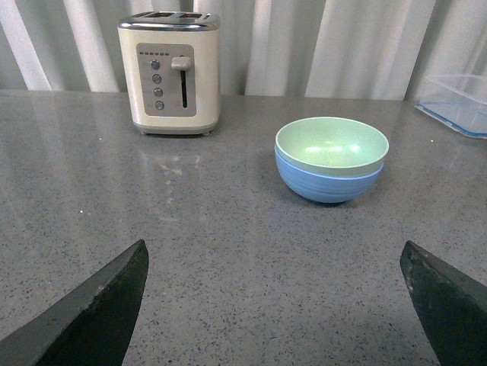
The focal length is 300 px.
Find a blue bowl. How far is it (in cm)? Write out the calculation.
Position in the image: (328, 185)
Endpoints: (278, 171), (370, 185)
Size in the image = sqrt((370 - 278)^2 + (185 - 171)^2) = 93 px
Real size ≈ 11.0 cm
Distance = focal length * real size / size in the image = 300 * 11.0 / 93 = 35.5 cm
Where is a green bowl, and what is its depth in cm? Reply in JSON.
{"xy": [331, 146], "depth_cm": 44.2}
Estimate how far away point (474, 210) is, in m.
0.384
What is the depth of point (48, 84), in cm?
72.3
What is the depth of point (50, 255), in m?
0.291
